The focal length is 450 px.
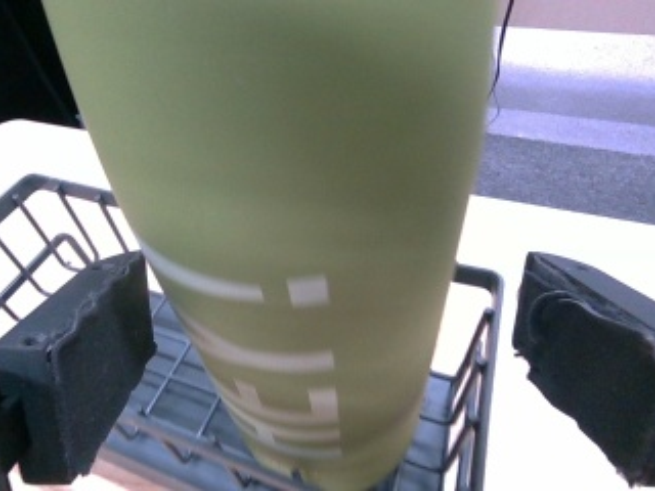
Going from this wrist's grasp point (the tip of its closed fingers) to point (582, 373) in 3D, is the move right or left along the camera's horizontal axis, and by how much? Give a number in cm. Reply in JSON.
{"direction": "right", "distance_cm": 4.1}

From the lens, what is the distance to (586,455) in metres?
0.22

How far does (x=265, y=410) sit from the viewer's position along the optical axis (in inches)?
4.13

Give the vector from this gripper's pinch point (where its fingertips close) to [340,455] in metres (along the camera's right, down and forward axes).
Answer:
(0.003, 0.052, 0.011)

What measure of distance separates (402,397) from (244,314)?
5.8 centimetres

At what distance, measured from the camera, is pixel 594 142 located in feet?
4.64

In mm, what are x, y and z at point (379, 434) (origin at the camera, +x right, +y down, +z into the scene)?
(14, 52, 123)

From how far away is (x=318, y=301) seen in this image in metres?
0.07

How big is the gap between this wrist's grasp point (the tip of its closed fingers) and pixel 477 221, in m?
0.24

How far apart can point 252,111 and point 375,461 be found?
12.2 cm

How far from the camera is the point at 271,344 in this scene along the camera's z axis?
0.268 ft

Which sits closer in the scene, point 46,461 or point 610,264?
point 46,461

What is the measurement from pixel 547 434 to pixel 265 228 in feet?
0.72

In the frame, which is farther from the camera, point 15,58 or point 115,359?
point 15,58

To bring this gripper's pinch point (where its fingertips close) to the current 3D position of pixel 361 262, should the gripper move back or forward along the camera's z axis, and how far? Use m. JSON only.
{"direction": "back", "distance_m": 0.044}

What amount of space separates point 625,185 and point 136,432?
1.45 metres

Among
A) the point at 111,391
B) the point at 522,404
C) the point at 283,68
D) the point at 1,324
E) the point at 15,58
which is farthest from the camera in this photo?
the point at 15,58

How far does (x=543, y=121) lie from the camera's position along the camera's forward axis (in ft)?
4.89

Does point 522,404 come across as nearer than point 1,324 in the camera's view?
Yes

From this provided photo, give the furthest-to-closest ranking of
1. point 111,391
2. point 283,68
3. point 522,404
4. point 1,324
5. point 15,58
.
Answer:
point 15,58 > point 1,324 > point 522,404 > point 111,391 > point 283,68

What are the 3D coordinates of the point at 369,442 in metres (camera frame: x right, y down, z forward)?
(0.011, 0.055, 0.124)

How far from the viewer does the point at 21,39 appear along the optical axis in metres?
0.97

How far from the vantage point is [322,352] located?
0.277 ft

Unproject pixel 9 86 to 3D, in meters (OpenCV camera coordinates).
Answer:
(-0.738, -0.368, 0.973)

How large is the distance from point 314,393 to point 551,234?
271mm

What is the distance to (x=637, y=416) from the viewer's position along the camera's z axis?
67mm
